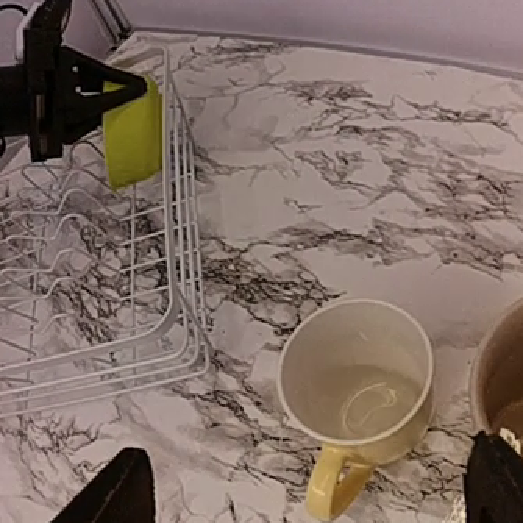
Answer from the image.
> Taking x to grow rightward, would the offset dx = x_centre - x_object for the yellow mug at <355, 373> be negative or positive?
negative
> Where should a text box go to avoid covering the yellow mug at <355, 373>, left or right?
left
